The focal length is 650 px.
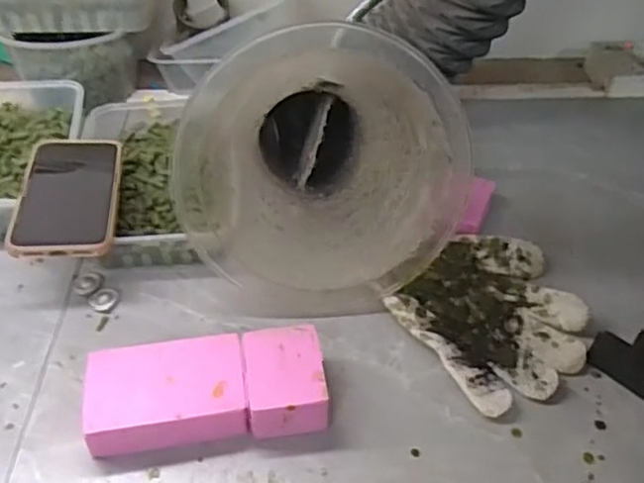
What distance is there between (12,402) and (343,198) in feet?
1.022

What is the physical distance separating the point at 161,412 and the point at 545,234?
15.40 inches

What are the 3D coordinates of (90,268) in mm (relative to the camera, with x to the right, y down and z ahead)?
(-203, 24, 572)

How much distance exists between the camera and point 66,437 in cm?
45.5

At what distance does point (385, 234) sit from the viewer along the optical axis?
54.6 cm

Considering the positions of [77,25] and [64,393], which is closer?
[64,393]

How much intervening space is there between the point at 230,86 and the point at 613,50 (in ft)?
1.986

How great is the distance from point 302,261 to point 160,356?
141 mm

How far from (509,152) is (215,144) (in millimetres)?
373

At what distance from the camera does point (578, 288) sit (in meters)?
0.566

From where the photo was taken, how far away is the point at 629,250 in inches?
24.07

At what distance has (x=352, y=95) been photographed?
552 mm

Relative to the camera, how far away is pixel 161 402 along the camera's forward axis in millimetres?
441

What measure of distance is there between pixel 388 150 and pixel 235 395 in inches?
9.42

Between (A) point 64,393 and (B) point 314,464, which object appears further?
(A) point 64,393

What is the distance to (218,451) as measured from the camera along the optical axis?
0.448 m

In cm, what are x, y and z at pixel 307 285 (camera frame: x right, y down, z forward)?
(-1.2, 3.6, 52.8)

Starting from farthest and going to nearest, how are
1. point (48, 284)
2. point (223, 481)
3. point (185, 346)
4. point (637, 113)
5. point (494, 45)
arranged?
point (494, 45) → point (637, 113) → point (48, 284) → point (185, 346) → point (223, 481)

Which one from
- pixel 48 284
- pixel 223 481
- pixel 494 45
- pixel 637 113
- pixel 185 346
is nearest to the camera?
pixel 223 481

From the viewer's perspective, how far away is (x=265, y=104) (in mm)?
535

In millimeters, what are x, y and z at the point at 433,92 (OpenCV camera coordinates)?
(80, -107, 470)

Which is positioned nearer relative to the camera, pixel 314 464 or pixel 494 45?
pixel 314 464

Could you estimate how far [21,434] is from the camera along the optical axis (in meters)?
0.457
